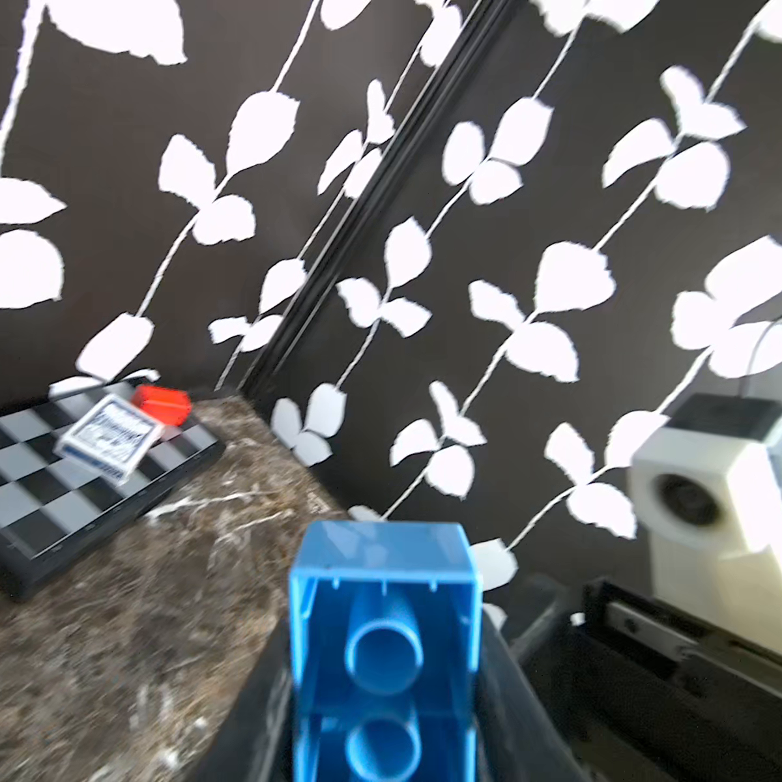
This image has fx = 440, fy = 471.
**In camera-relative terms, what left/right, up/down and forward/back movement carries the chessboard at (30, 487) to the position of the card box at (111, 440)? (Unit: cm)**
Right 2.8 centimeters / up 2.8 centimeters / forward 6.7 centimeters.

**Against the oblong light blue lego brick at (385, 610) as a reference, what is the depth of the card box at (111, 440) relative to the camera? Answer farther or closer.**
Farther.

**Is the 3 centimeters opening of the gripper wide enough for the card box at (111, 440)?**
Nope.

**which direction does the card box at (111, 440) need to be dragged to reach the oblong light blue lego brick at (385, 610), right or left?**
Right.

